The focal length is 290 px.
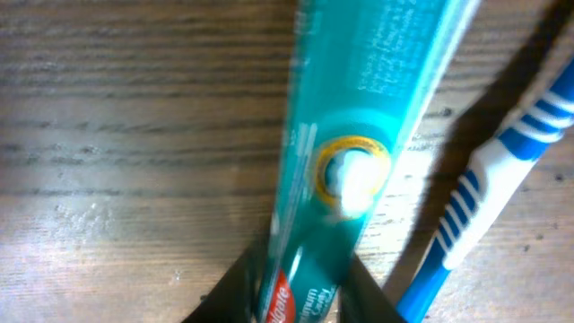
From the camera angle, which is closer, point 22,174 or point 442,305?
point 22,174

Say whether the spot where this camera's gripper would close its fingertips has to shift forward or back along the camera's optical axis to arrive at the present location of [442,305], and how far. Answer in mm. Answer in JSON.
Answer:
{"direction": "forward", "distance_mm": 18}

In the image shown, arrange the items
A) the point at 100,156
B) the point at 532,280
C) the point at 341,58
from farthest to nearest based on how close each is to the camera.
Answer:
the point at 532,280, the point at 100,156, the point at 341,58

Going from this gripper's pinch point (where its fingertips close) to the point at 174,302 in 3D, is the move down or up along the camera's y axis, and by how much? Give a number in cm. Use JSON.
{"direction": "down", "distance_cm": 1.7}

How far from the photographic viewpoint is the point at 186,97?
0.066 m

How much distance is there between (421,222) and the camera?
89mm

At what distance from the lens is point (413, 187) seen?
81 millimetres

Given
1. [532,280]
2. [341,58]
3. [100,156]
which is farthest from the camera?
[532,280]

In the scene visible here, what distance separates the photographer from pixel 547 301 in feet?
0.371

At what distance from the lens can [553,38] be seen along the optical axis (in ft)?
0.202

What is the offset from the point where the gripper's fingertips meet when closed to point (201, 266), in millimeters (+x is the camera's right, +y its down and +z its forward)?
(-27, 0, 1)

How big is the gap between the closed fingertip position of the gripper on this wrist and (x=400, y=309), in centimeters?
4.3

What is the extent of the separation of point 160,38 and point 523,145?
0.084 meters

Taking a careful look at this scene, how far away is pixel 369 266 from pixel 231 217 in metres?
0.050

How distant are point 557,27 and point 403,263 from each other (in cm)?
7.5

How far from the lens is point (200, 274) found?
98 mm

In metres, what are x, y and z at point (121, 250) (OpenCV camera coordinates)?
(-0.052, 0.029, 0.091)

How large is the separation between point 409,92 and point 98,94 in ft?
0.218

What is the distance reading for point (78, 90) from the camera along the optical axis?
0.065m

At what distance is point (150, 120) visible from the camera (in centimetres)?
6.9

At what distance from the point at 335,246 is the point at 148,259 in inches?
2.46

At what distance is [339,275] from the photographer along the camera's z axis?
75mm

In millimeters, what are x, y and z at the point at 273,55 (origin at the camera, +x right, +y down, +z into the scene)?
(-2, -22, 62)

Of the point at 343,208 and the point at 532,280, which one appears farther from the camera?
the point at 532,280

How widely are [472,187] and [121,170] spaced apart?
0.092 m

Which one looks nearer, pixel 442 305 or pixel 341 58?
pixel 341 58

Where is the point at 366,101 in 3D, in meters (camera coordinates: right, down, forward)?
(0.015, -0.011, 0.054)
